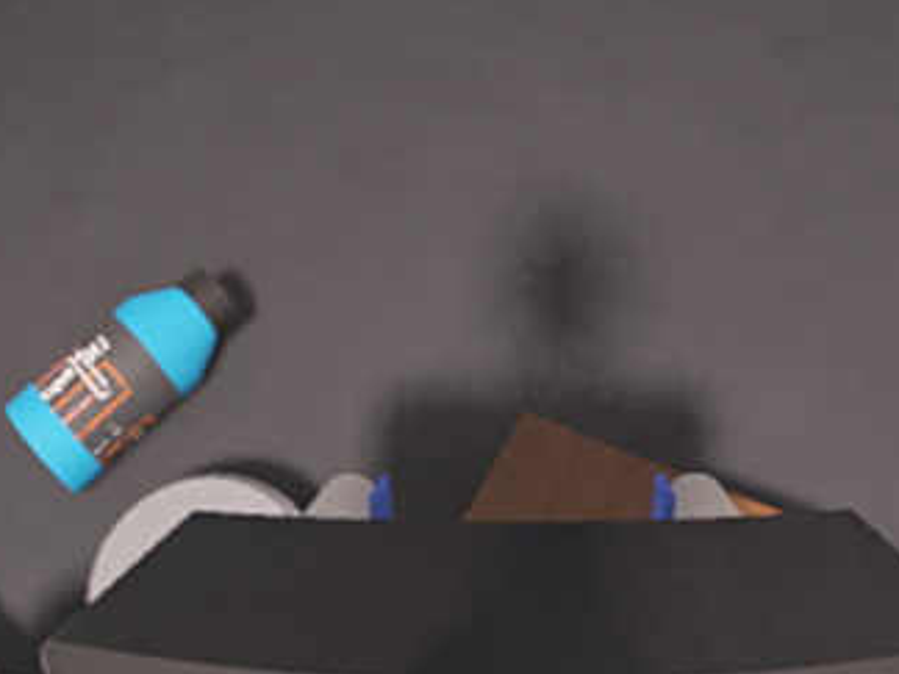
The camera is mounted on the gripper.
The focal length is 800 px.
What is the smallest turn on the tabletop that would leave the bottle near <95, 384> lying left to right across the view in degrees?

48

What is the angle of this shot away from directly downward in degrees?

36

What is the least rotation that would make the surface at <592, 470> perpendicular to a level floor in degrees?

90

